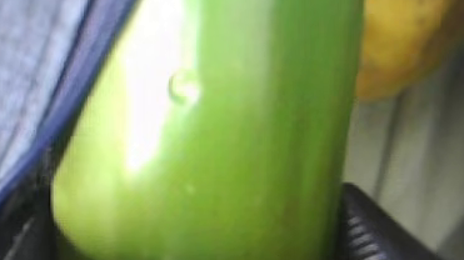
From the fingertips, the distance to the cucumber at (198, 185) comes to 3.9 centimetres.
